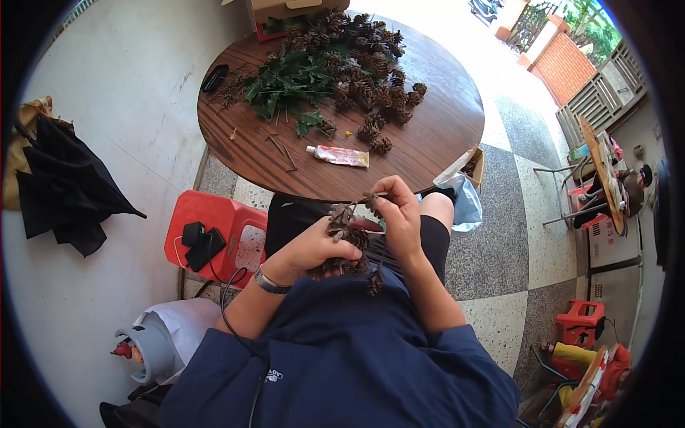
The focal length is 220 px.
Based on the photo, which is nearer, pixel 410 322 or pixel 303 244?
pixel 303 244

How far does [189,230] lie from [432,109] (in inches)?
30.66

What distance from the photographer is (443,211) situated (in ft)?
2.051

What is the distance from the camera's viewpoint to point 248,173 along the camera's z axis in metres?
0.409

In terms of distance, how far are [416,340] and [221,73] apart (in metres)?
0.815

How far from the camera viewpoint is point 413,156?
0.433 meters

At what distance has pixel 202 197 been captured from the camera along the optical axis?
655 millimetres

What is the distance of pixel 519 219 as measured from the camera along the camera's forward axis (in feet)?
3.744

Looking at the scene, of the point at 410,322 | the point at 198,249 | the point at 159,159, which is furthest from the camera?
the point at 159,159

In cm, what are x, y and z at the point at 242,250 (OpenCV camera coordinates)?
(-49.4, 18.4, 106.6)

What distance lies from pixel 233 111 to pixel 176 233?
47.4cm

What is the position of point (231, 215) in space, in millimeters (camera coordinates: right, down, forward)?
(-336, 2, 644)

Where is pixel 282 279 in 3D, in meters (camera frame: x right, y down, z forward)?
(-0.083, 0.098, 0.317)

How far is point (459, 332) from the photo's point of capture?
1.027 ft

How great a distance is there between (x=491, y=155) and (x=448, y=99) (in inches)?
44.98

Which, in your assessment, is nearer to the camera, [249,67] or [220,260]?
[249,67]

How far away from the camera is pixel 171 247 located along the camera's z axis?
605 millimetres

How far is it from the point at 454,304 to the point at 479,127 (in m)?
0.453

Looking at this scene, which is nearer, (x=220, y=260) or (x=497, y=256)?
(x=220, y=260)

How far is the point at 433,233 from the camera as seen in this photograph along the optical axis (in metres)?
0.571

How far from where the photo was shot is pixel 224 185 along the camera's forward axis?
3.775 ft

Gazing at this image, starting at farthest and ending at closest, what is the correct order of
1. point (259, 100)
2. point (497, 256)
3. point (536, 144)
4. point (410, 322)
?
point (536, 144) > point (497, 256) > point (259, 100) > point (410, 322)

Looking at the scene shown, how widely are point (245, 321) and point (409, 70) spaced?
0.729m
